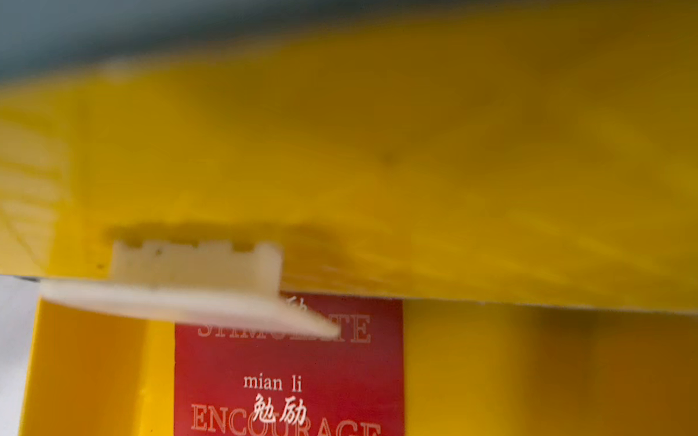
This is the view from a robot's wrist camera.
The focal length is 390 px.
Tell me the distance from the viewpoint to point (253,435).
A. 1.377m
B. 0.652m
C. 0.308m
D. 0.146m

D

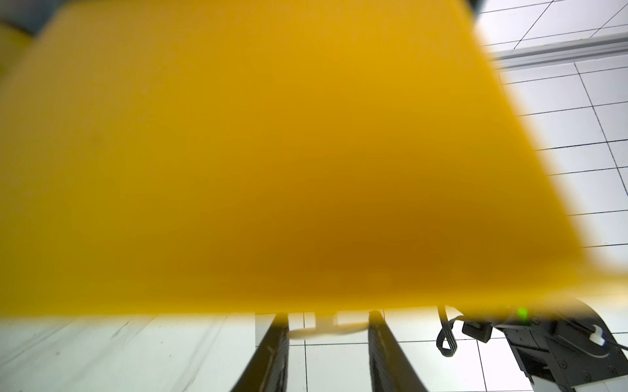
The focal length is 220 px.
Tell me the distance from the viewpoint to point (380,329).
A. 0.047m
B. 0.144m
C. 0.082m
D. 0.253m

C

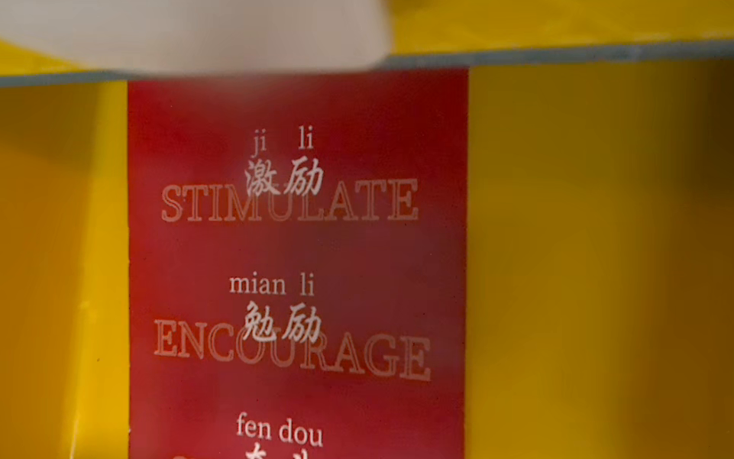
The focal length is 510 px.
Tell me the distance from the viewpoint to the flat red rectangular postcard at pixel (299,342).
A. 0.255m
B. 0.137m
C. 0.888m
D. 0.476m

B

